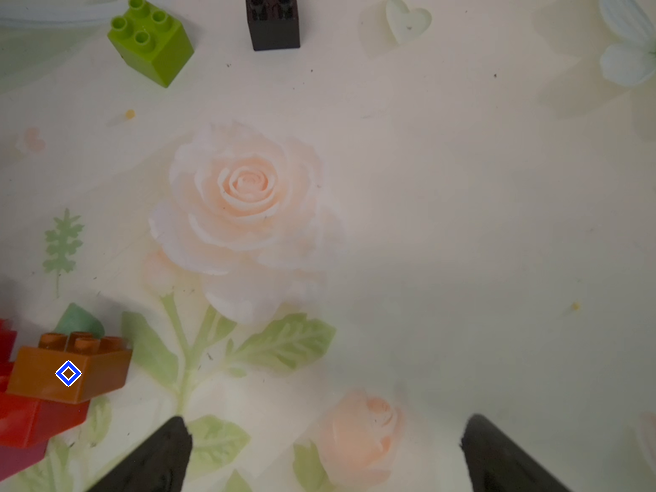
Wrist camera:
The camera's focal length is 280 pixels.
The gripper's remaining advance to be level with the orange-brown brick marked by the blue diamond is 31 mm.
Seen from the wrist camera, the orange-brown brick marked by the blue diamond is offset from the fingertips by 118 mm to the left.
